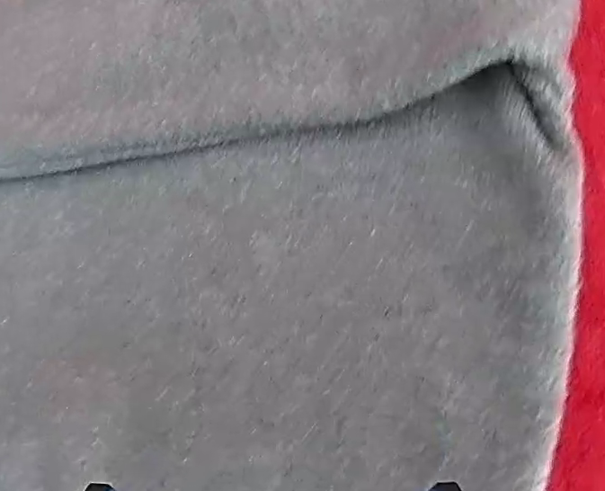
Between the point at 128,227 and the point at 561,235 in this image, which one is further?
the point at 128,227

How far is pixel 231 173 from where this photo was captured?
0.192 m

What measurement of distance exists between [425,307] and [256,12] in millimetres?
122

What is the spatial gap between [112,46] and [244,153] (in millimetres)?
91

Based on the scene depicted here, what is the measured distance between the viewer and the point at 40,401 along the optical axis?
0.202 m

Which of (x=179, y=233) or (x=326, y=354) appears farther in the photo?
(x=179, y=233)

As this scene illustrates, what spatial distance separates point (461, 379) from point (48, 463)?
16.4cm

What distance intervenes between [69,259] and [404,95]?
0.483 ft

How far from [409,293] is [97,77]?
0.163 m

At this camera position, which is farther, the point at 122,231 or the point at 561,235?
the point at 122,231

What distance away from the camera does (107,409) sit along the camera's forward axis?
18.8 centimetres

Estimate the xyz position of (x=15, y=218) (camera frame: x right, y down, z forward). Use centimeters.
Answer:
(-13.7, -1.8, 24.2)

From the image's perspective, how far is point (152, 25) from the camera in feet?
0.703

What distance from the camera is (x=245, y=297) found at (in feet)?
0.580

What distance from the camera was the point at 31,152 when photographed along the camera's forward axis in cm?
23.6

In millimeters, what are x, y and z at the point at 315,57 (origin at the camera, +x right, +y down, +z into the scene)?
(5, -63, 176)

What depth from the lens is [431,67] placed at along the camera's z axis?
0.499 feet

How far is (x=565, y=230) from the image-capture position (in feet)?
0.447

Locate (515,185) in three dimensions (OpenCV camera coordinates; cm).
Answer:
(5.9, -1.8, 14.7)

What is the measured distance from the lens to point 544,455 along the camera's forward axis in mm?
124

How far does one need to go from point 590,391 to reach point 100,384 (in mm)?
166
